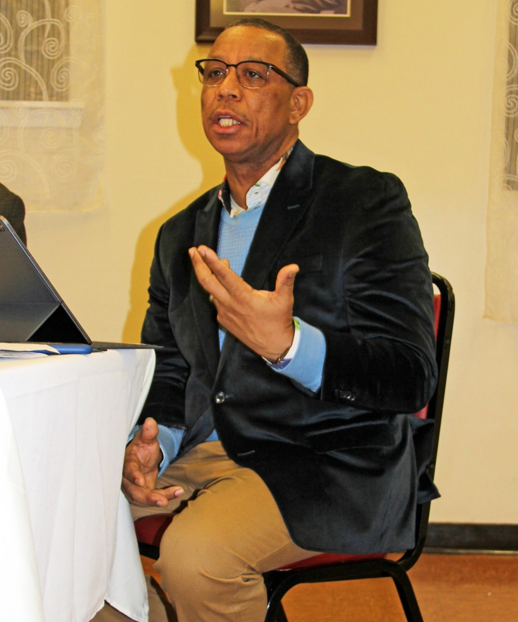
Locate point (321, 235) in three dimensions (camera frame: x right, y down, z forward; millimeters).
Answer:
(116, -141, 1273)

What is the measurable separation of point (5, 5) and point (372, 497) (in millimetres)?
2030

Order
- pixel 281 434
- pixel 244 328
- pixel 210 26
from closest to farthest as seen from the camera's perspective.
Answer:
pixel 244 328, pixel 281 434, pixel 210 26

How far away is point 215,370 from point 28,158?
1373 millimetres

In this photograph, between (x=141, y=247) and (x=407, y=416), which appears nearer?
(x=407, y=416)

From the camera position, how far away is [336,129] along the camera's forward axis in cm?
242

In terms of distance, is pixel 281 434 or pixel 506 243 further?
pixel 506 243

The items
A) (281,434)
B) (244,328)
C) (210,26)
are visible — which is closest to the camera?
(244,328)

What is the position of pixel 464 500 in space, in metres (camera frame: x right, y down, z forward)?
(0.74, 0.68, 2.46)

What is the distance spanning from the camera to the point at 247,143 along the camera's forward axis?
142 cm

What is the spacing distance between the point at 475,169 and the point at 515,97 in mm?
266

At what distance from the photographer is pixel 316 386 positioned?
1.09 m

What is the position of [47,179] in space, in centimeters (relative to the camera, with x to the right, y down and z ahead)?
(-72, -45, 233)

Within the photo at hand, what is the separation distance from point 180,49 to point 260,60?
1.08 meters

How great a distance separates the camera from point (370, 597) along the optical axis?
2026 mm

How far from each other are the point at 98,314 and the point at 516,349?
150 centimetres

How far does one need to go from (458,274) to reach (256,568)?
1.65m

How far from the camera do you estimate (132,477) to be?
126 centimetres

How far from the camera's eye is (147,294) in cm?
246

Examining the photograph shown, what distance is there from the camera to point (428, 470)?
4.27 ft

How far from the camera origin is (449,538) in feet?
8.04

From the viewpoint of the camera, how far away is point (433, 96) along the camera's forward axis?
239 cm

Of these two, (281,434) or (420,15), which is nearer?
(281,434)
